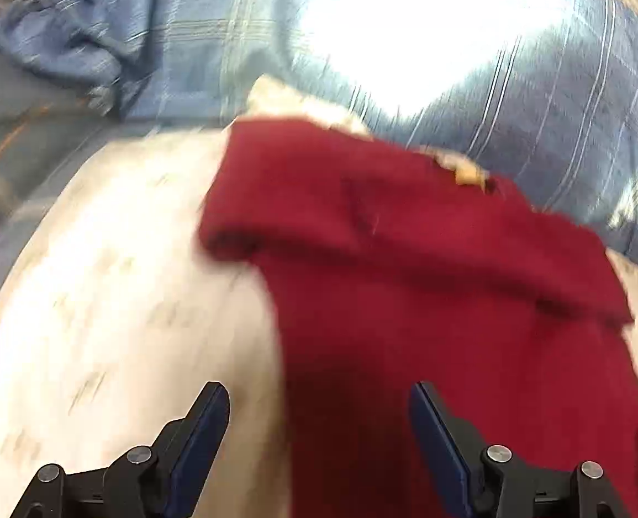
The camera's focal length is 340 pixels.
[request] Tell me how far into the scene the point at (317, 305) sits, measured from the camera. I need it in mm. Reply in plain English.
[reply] Roughly 167 mm.
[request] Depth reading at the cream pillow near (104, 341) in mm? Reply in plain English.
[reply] It's about 129 mm away.
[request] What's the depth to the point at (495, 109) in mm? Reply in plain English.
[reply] 356 mm from the camera.
